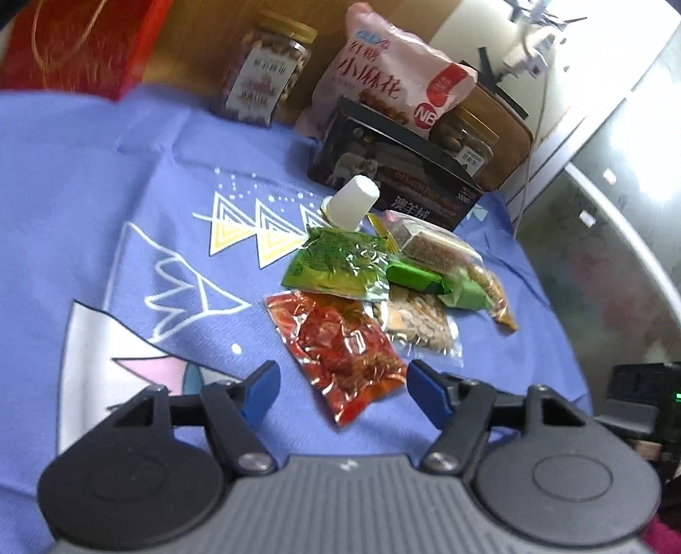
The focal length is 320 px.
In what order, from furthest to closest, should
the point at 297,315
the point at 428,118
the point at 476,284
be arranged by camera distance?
the point at 428,118 > the point at 476,284 > the point at 297,315

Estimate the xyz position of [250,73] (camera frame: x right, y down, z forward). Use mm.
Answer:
(-121, -269, 310)

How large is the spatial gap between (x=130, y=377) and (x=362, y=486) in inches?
4.94

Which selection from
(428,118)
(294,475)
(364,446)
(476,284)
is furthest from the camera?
(428,118)

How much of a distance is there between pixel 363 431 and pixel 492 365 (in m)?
0.182

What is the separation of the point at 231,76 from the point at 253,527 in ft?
1.409

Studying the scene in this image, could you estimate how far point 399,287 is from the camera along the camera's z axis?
0.268m

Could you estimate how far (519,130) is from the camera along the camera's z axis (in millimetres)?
566

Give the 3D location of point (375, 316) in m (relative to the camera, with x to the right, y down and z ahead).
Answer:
(0.020, 0.018, 0.237)

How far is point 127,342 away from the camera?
0.417ft

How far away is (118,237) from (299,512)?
0.604ft

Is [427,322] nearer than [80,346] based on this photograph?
No

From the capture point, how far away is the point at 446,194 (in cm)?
36.5

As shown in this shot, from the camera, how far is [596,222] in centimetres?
52.3

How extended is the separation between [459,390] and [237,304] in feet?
0.441

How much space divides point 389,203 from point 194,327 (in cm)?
27.1

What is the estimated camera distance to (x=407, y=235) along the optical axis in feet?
0.854

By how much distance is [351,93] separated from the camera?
39.6 centimetres

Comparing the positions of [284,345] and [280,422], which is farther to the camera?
[284,345]

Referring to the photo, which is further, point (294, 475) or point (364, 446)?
point (364, 446)

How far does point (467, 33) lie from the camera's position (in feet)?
1.282

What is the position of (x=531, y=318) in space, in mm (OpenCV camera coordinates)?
(281, 40, 431)

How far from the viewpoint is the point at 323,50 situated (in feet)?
1.243
